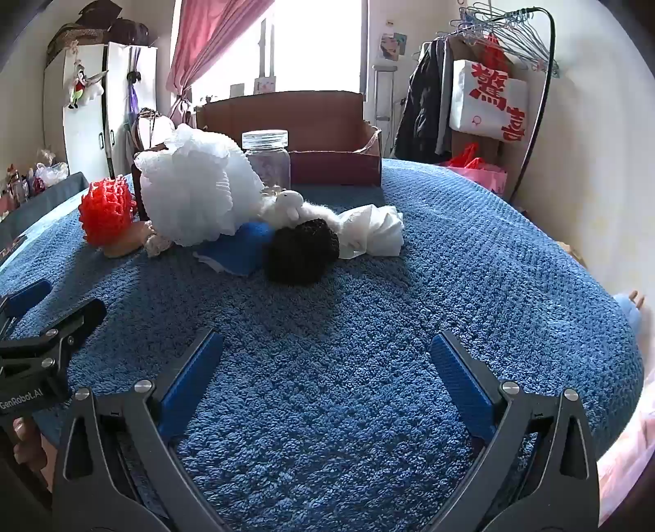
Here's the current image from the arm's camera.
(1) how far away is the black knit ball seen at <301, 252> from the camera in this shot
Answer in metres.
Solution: 0.134 metres
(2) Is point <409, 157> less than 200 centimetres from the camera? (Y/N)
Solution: Y
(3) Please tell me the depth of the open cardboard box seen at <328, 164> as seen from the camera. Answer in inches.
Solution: 11.2 inches
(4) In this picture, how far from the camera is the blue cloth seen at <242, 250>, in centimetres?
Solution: 15.8 centimetres
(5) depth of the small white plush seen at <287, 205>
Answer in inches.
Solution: 5.5 inches
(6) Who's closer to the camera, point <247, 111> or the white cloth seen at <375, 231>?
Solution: the white cloth seen at <375, 231>
